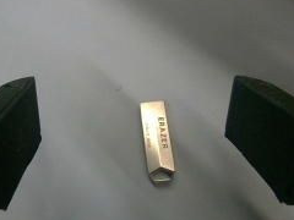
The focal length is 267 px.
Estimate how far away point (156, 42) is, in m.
0.148
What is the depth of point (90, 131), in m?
0.131
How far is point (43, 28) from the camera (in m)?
0.165
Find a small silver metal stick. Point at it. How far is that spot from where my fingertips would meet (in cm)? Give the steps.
Where the fingertips would meet: pixel (135, 114), depth ≈ 11.2 cm
Small silver metal stick: pixel (157, 141), depth ≈ 12.2 cm
Ahead = object depth - fingertip depth = 12.2 - 11.2 = 1.0 cm
Right of the fingertips ≈ 1.1 cm
Down from the fingertips ≈ 1.3 cm
Total distance = √(ahead² + right² + down²) = √(1.0² + 1.1² + 1.3²) = 2.0 cm
